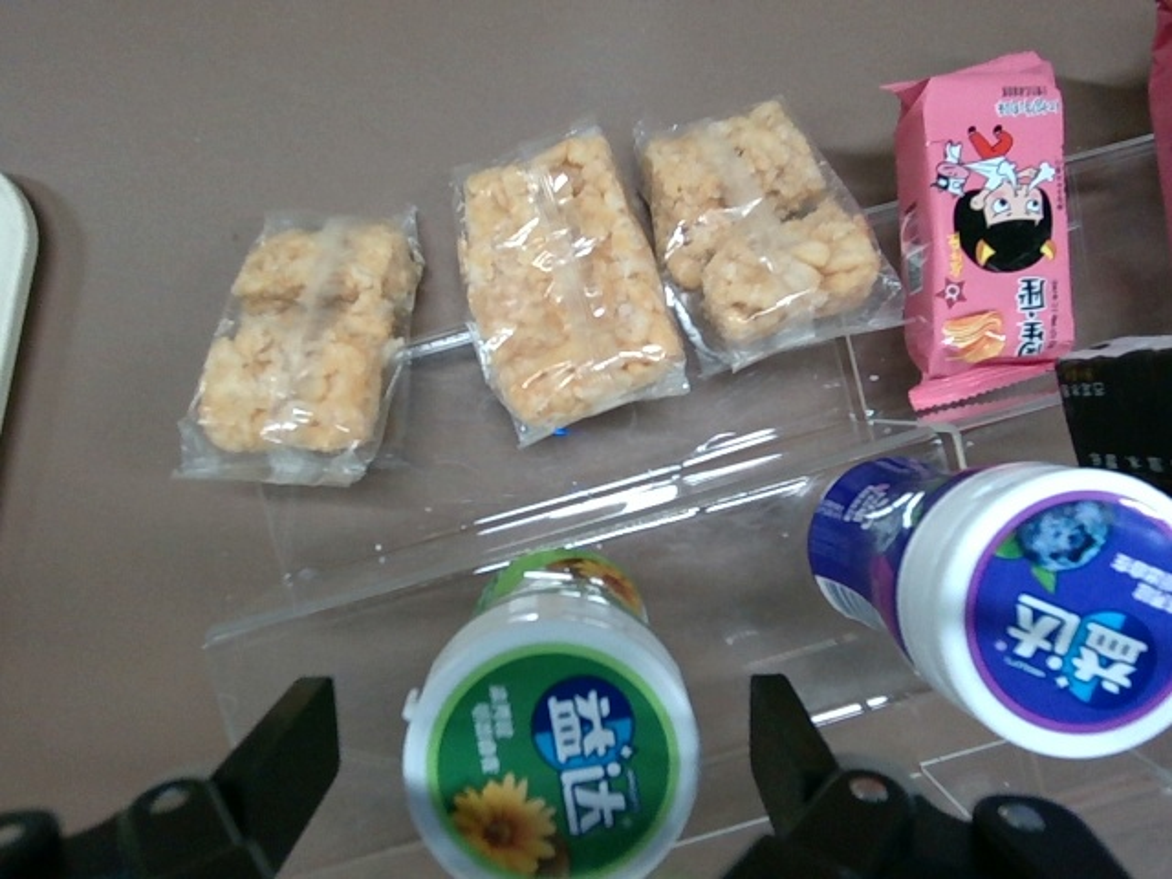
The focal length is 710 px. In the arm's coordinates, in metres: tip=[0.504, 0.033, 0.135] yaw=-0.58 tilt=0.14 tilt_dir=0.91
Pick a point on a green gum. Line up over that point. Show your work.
Green gum: pixel (550, 751)
Spot straight below the gripper: (549, 683)
Offset right in the image ~ 0.002 m
Offset up in the image ~ -0.001 m
Image right, in the arm's axes = (cos(yaw), sin(yaw)) = (cos(-0.58), sin(-0.58)) = (0.836, -0.548)
Image up, in the arm's axes = (-sin(yaw), cos(yaw)) = (0.548, 0.836)
Move = offset right * image right + offset up * image up = 0.002 * (0.836, -0.548) + (-0.001) * (0.548, 0.836) = (0.001, -0.002) m
Target = tip + move = (0.504, 0.033) + (0.001, -0.002) = (0.505, 0.031) m
Length of the move = sqrt(0.001**2 + (-0.002)**2) = 0.002 m
Lined up to begin with (within 0.02 m)? 0.002 < 0.02, so yes
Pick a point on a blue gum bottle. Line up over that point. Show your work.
Blue gum bottle: pixel (1024, 614)
Spot straight below the gripper: (549, 683)
Offset right in the image ~ 0.089 m
Offset up in the image ~ 0.020 m
Image right, in the arm's axes = (cos(yaw), sin(yaw)) = (cos(-0.58), sin(-0.58)) = (0.836, -0.548)
Image up, in the arm's axes = (-sin(yaw), cos(yaw)) = (0.548, 0.836)
Move = offset right * image right + offset up * image up = 0.089 * (0.836, -0.548) + 0.020 * (0.548, 0.836) = (0.085, -0.032) m
Target = tip + move = (0.504, 0.033) + (0.085, -0.032) = (0.589, 0.001) m
Length of the move = sqrt(0.085**2 + (-0.032)**2) = 0.091 m
Lined up to begin with (within 0.02 m)? 0.091 >= 0.02, so no
